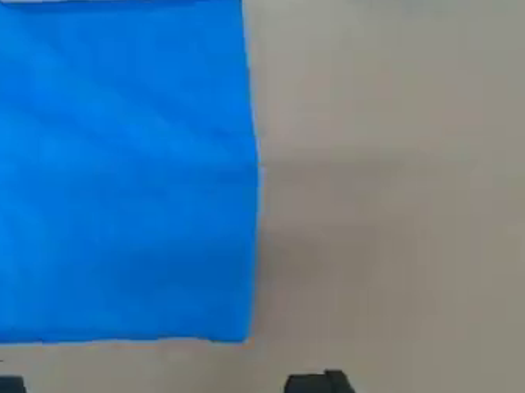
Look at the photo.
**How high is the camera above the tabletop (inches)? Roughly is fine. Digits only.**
23

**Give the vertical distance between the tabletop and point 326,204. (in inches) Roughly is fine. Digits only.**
0

